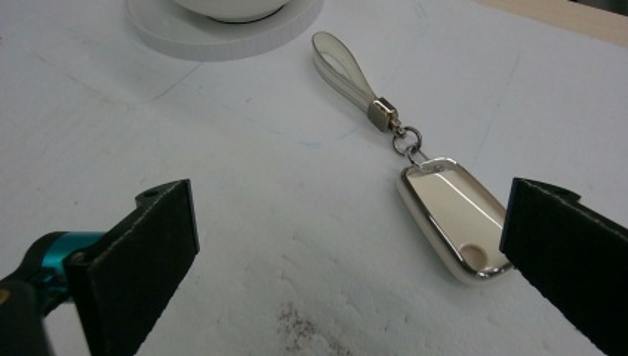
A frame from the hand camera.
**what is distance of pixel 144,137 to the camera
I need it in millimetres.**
About 205 millimetres.

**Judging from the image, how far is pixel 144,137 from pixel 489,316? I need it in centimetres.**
About 21.8 centimetres.

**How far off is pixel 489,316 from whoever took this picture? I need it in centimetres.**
About 14.8 centimetres.

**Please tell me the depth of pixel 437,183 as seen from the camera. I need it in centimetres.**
About 16.8 centimetres.

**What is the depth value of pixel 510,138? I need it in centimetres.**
About 19.9 centimetres.

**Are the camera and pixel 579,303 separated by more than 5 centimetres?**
Yes.

